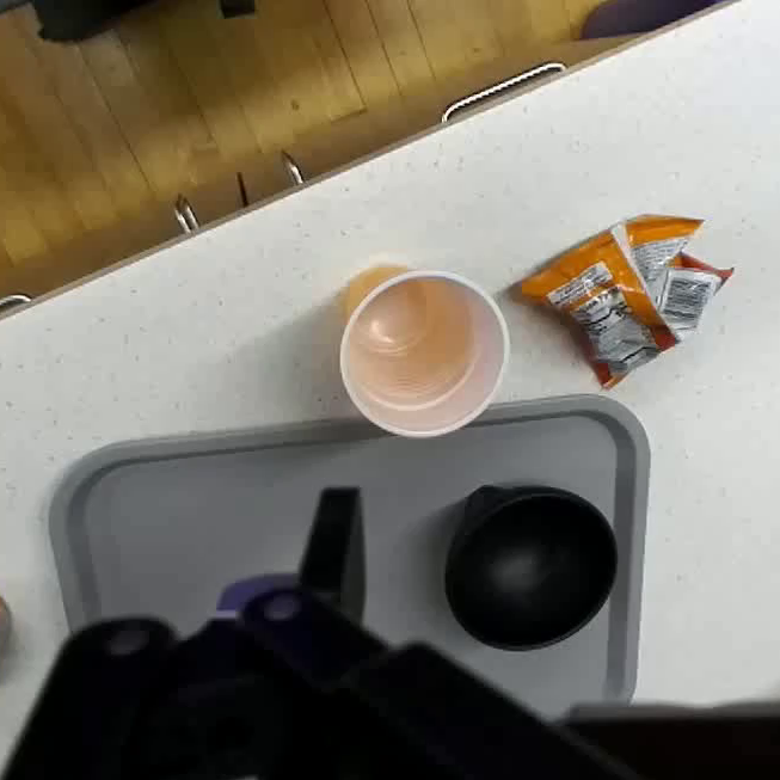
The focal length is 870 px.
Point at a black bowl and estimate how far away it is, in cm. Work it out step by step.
Pixel: (532, 567)
Edges: (446, 562), (614, 576)
Size in the image = sqrt((614 - 446)**2 + (576 - 562)**2) = 169 px
Real size ~ 12.3 cm
Distance from the camera = focal length * real size / size in the image = 870 * 12.3 / 169 = 63.3 cm
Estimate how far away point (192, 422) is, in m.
0.570
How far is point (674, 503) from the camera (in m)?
0.675
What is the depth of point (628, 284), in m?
0.541
